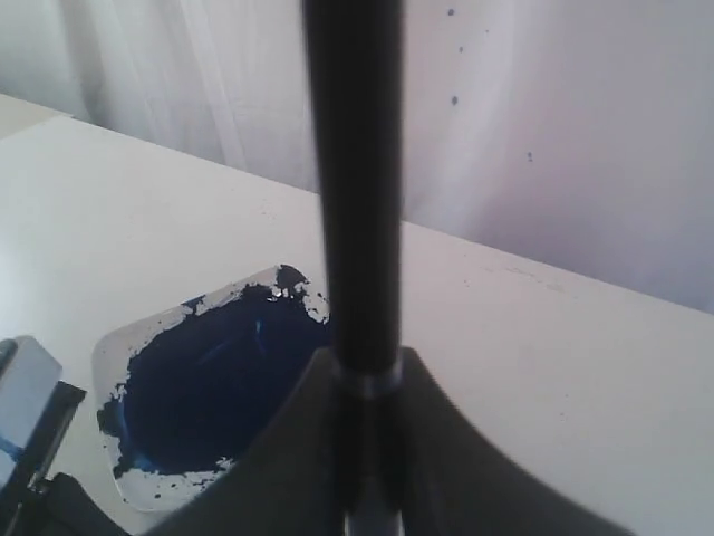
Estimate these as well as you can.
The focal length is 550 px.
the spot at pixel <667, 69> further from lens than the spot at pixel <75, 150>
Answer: no
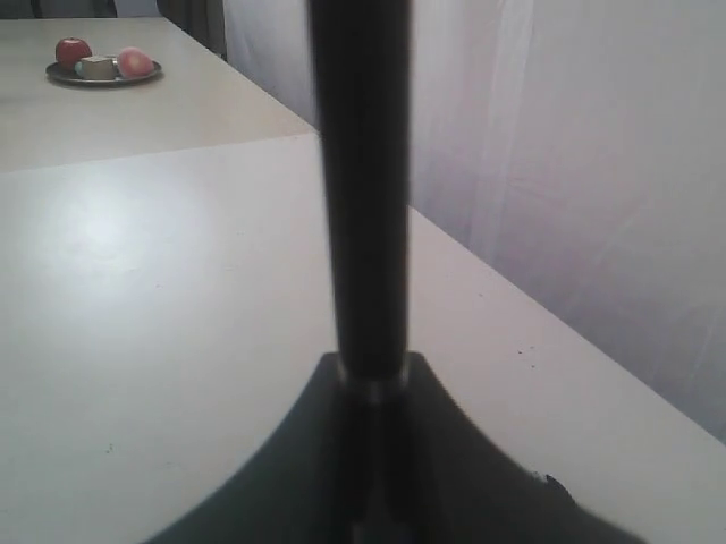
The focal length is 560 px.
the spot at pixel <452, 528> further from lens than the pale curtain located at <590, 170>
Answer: no
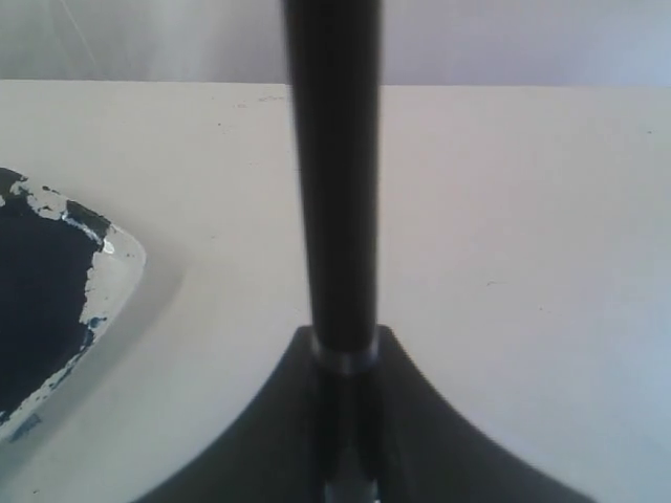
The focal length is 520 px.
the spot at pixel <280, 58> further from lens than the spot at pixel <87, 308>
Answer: yes
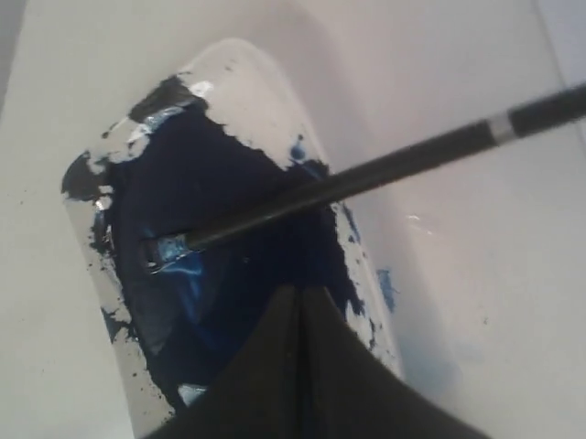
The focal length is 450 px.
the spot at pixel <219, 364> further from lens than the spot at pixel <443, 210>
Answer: yes
